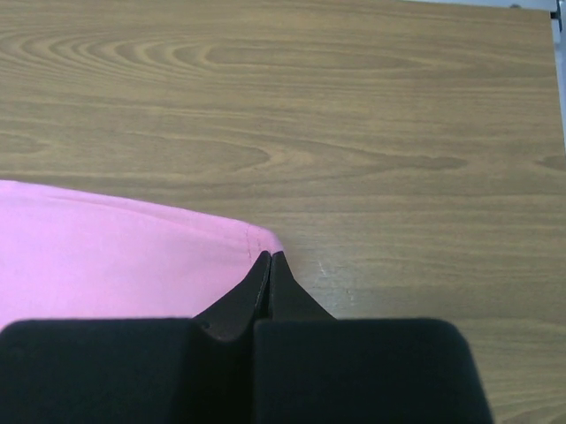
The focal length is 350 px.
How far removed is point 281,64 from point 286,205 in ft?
0.35

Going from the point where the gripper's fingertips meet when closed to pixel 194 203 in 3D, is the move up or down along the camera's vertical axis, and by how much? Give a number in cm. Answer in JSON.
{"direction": "up", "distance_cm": 2.6}

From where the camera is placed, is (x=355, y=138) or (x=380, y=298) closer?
(x=380, y=298)

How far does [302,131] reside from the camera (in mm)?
243

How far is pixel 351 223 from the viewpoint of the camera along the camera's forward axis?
0.23 meters

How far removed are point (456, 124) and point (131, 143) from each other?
22.9cm

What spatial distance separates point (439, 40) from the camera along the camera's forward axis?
263 millimetres

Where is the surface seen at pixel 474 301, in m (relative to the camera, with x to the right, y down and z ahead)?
(0.121, 0.056, 0.222)

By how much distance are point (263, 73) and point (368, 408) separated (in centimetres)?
25.3

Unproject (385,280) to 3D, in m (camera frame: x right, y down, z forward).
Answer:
(0.064, 0.042, 0.223)

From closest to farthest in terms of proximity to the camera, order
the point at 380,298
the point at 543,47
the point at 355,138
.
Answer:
1. the point at 380,298
2. the point at 355,138
3. the point at 543,47

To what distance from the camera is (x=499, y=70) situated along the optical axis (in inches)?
10.21

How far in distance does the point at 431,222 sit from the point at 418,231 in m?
0.01

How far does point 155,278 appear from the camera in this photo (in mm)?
225

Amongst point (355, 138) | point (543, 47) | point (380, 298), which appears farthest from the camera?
point (543, 47)

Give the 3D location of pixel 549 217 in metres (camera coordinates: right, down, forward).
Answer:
(0.181, 0.002, 0.235)

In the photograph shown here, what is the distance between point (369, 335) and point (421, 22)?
29.9 centimetres

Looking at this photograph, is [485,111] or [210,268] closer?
[210,268]

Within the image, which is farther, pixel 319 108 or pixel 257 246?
pixel 319 108

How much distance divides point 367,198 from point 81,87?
0.21m

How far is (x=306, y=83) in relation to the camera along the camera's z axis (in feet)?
0.82

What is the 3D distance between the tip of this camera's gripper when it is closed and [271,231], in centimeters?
7.8

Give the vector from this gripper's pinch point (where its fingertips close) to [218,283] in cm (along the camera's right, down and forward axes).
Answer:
(-3.7, 2.4, 7.3)

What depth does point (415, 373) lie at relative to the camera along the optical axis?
0.102 ft

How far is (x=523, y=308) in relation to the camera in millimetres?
222

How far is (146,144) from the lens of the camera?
238 mm

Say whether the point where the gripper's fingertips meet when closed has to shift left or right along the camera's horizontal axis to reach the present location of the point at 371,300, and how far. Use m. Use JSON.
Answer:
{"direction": "right", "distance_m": 0.060}
